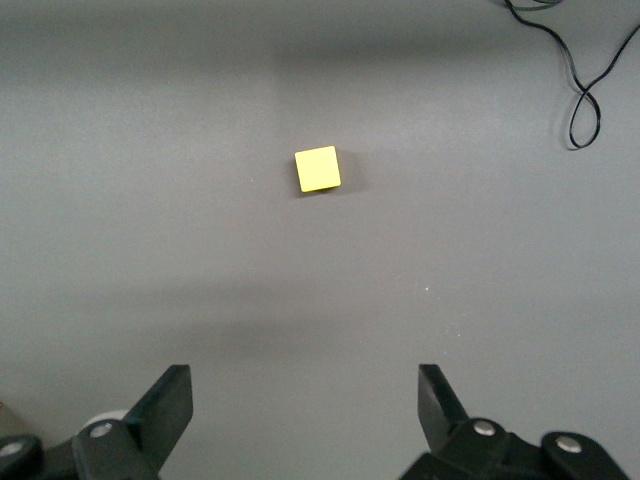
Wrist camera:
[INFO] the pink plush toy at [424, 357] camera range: Not in view
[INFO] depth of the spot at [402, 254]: 55 centimetres
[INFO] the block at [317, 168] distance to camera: 48 centimetres
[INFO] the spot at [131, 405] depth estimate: 61 centimetres
